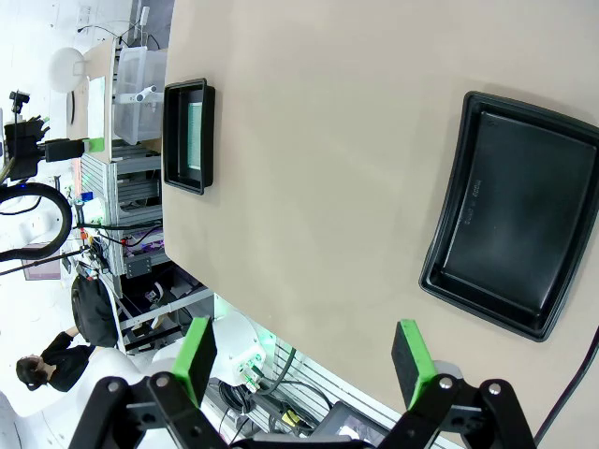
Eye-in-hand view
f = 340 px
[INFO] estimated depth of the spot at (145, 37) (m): 2.36
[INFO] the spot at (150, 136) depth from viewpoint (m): 1.67
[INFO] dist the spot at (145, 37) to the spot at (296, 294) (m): 2.92
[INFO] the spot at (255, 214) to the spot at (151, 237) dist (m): 1.81
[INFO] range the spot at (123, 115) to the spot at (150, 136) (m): 0.20
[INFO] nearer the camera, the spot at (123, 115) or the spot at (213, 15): spot at (213, 15)
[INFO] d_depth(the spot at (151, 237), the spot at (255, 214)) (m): 1.56
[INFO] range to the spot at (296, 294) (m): 0.47
